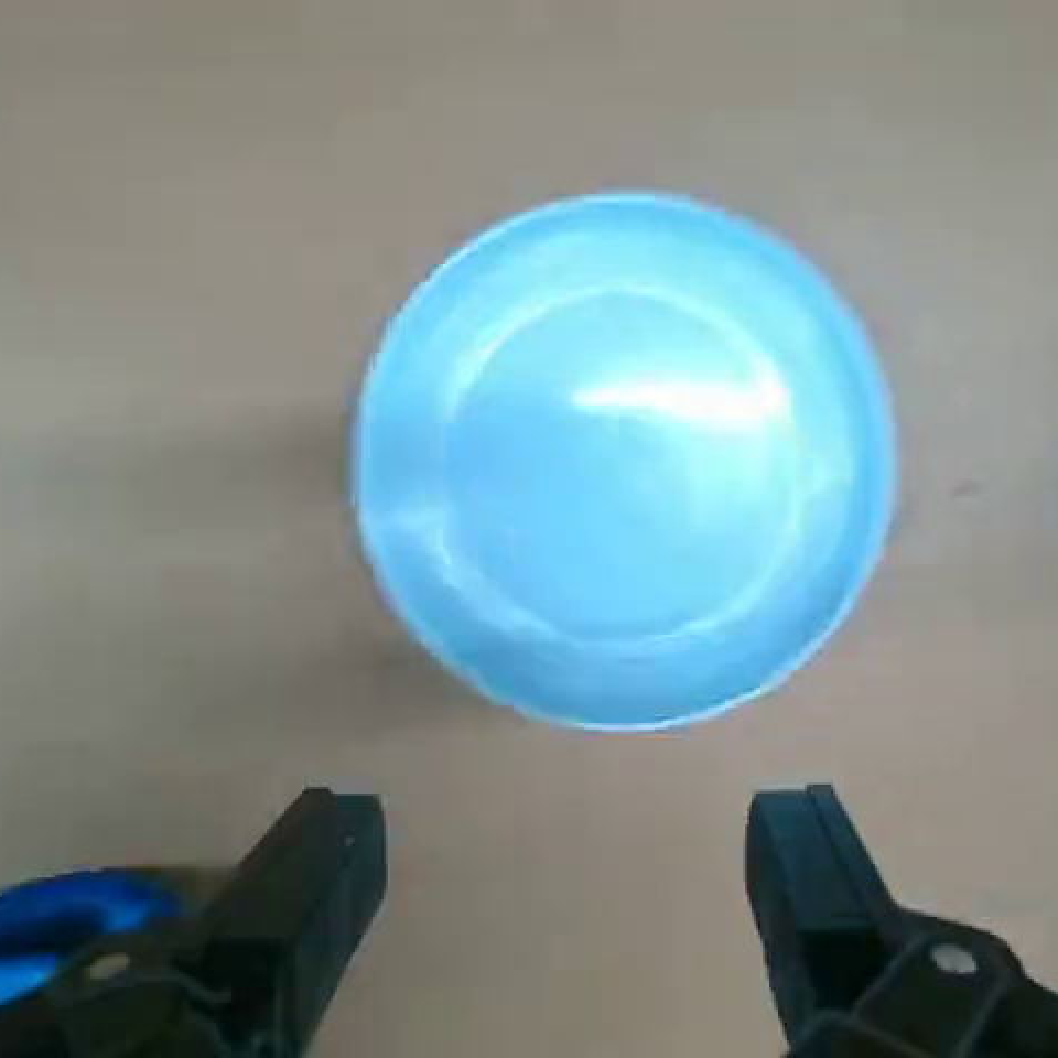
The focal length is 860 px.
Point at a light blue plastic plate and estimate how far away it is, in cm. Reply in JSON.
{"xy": [622, 472], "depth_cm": 33.3}
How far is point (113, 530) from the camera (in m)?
0.329
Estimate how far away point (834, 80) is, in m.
0.323
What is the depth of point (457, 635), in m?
0.328
